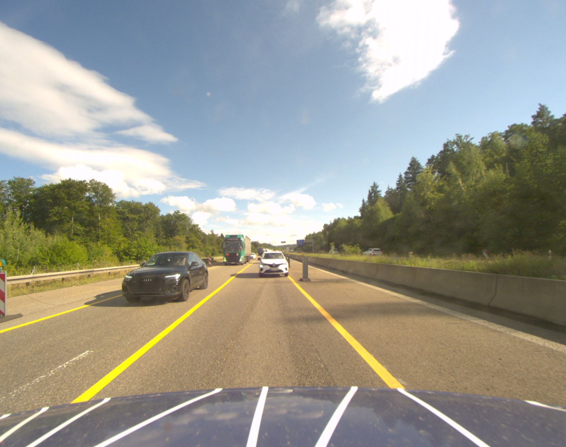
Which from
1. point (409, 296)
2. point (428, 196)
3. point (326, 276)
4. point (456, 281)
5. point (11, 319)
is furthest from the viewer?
point (428, 196)

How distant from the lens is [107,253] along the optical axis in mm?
29886

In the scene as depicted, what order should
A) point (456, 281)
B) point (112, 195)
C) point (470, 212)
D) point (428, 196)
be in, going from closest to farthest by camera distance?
point (456, 281) → point (470, 212) → point (428, 196) → point (112, 195)

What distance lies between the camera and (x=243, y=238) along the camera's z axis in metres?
32.0

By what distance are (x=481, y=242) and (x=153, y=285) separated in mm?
40308

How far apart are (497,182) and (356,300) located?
35.1 meters

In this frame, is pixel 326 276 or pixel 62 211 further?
pixel 62 211

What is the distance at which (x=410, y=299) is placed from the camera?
854 cm

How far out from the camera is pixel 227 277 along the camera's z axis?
55.1ft

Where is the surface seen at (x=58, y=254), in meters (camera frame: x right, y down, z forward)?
(-19.47, 2.71, 21.28)

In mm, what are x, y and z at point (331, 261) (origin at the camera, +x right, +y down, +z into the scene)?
(4210, 3497, 23634)

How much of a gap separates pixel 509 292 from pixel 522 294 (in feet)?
0.96

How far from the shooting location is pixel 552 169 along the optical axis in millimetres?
29603

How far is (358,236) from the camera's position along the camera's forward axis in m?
81.4

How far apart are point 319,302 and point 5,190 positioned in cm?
10140

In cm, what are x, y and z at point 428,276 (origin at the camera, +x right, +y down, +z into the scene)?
(499, 186, 930)

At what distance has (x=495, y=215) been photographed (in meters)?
31.0

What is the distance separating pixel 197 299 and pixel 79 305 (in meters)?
3.87

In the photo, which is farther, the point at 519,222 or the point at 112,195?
the point at 112,195

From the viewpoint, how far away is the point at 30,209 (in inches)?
2692

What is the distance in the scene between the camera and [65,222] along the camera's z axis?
219ft

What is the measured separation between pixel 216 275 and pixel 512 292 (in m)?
16.2

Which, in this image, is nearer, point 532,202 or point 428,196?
point 532,202
